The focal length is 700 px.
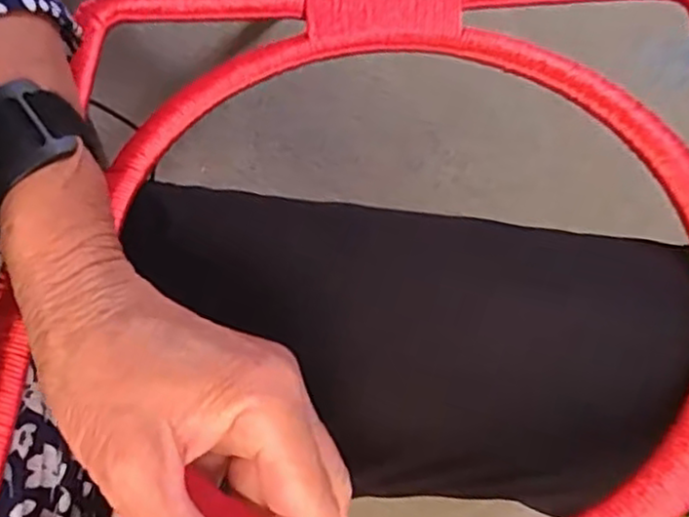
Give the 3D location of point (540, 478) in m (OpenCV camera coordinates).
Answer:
(0.078, 0.093, 0.311)

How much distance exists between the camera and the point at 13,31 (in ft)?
0.85

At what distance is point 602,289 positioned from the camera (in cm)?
31.0

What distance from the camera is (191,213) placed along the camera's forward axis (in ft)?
1.14

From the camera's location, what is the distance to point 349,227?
0.34 m

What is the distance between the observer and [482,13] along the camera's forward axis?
39.4cm

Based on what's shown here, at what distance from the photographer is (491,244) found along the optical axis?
33.4 centimetres

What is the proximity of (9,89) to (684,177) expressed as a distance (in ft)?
0.91

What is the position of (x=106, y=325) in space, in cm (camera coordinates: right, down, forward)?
(-8.0, 2.2, 22.2)

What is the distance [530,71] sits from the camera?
368 mm

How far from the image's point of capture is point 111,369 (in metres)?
0.21

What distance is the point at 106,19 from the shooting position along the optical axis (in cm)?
37.6

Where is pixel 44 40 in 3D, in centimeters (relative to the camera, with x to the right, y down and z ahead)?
(-12.3, -8.8, 27.1)
